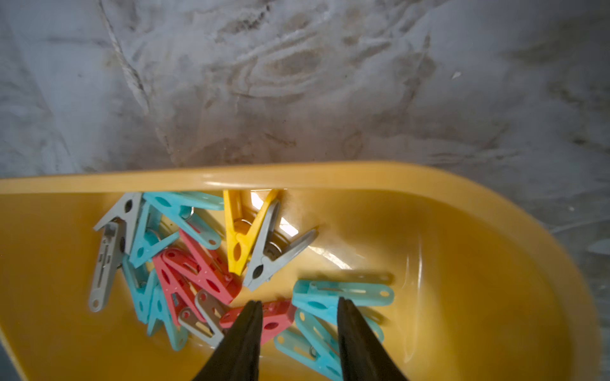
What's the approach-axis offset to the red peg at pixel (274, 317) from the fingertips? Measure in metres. 0.024 m
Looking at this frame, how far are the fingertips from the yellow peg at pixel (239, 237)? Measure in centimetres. 5.3 cm
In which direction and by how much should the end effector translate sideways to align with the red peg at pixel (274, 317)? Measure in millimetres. left 18 mm
